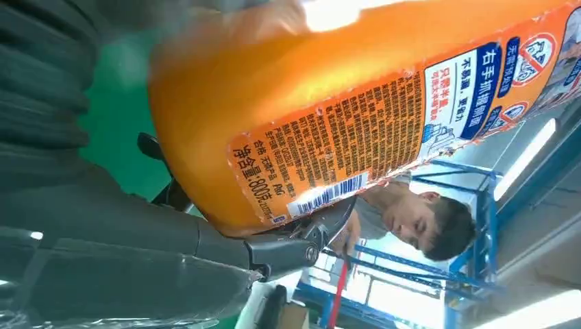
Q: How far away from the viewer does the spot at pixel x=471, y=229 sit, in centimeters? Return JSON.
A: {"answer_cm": 76.4}
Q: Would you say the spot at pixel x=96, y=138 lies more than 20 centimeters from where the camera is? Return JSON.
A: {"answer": true}
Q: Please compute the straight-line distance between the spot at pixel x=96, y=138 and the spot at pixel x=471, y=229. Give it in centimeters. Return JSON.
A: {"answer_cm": 83.7}
